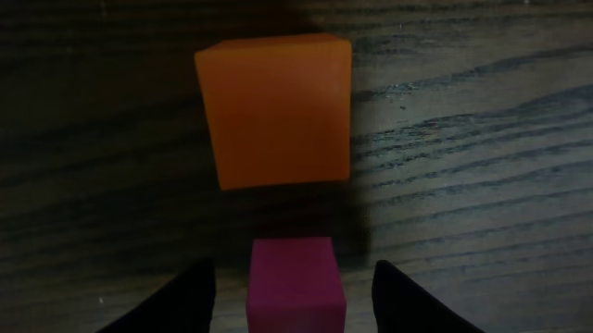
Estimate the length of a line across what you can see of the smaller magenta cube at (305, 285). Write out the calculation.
Real span ≈ 2.5 cm
Edges: (249, 285), (341, 285)
Span in the image = 341 − 249 = 92 px
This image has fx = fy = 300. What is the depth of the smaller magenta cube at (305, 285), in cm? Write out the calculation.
Distance from the camera = focal length × real span / span in the image = 300 × 2.5 / 92 = 8.2 cm
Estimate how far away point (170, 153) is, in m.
0.084
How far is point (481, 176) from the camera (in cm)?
9.1
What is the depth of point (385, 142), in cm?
8.5
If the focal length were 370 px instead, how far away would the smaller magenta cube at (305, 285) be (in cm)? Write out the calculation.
Distance from the camera = focal length × real span / span in the image = 370 × 2.5 / 92 = 10.1 cm
